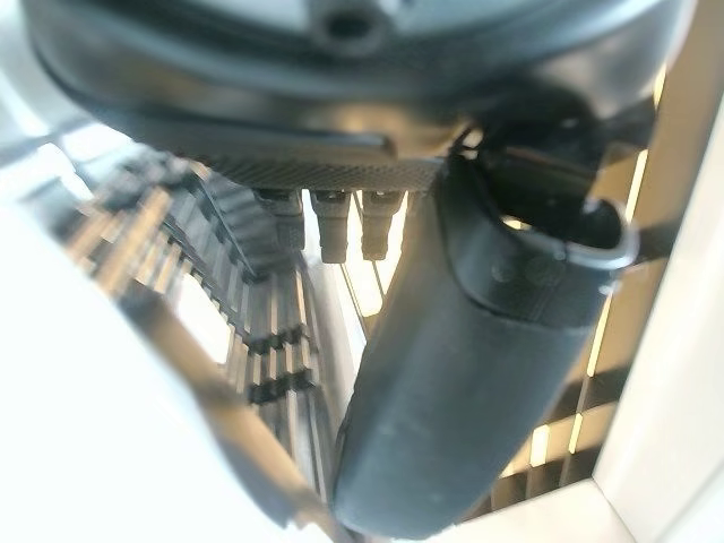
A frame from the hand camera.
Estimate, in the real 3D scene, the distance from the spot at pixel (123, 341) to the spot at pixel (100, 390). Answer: 1.0 cm
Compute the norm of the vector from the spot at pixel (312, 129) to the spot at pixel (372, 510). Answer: 7.6 cm
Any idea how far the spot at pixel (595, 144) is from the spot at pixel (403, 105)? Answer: 3.1 cm
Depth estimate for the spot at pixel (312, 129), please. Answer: 5.6 cm
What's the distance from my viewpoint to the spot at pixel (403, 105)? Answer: 5.1 cm
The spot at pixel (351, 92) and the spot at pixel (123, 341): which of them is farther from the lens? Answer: The spot at pixel (123, 341)
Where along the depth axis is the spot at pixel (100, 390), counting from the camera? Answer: 6.9 cm
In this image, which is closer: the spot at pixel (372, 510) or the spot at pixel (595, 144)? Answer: The spot at pixel (595, 144)
